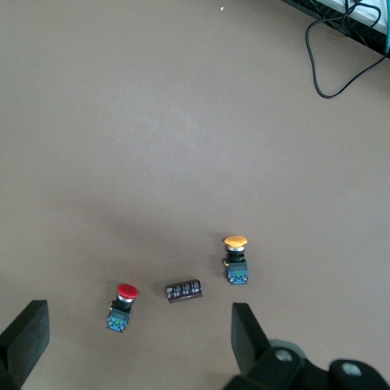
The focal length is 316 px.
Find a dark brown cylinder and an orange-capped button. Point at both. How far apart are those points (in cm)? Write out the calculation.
Dark brown cylinder: at (184, 289), depth ~ 55.1 cm
Orange-capped button: at (234, 261), depth ~ 54.5 cm
Offset across the image ~ 10.0 cm
Depth offset = 55.1 - 54.5 = 0.6 cm
Total distance = sqrt(offset across the image**2 + depth offset**2) = sqrt(10.0**2 + 0.6**2) = 10.0 cm
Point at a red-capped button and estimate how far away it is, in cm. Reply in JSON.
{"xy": [122, 306], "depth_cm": 55.4}
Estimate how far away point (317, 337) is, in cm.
57.9
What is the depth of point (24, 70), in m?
0.55
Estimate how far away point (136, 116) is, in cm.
55.4
